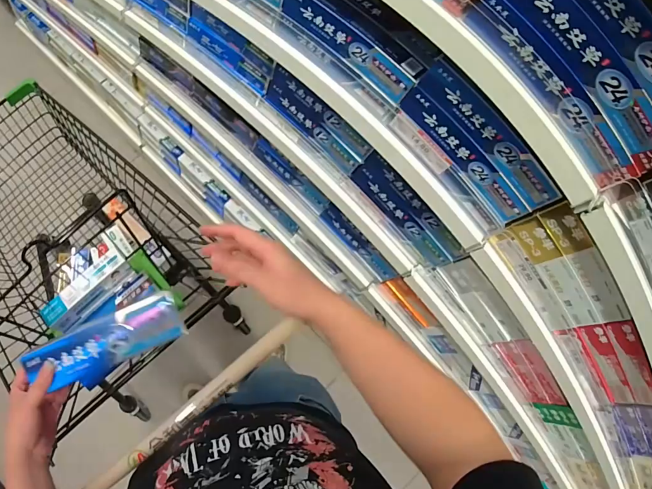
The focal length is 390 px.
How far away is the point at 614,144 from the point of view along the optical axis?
0.312m

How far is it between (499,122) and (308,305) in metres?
0.307

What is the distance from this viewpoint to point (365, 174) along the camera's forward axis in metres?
0.686

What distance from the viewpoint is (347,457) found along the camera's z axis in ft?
1.189

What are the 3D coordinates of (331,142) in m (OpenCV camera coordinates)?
(0.013, -0.183, 0.688)

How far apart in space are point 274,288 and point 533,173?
34.2 centimetres

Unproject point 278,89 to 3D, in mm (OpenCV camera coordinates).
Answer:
(-78, -284, 670)

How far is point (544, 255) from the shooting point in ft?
1.615

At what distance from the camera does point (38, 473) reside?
313mm

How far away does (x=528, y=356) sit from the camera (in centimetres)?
66.4

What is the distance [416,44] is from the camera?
0.490m

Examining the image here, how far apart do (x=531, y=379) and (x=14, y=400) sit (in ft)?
2.927

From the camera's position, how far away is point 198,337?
4.006 feet

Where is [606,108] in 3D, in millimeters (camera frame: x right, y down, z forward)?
(284, -142, 297)

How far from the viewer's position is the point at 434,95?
1.494 ft
